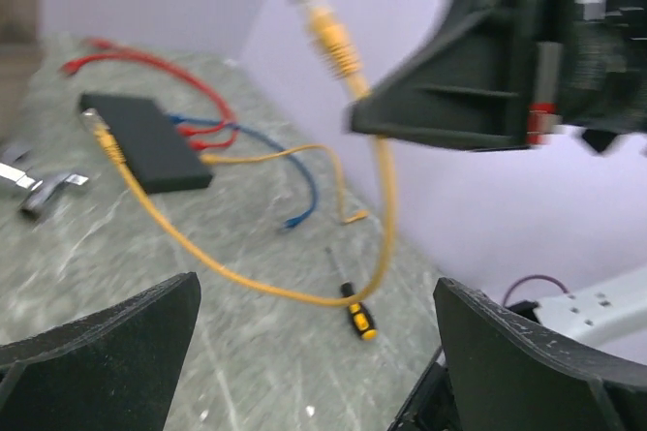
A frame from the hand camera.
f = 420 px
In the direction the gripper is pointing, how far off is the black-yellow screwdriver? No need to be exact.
About 16 centimetres.
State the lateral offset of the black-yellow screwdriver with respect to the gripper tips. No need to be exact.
I'd say 4 centimetres right.
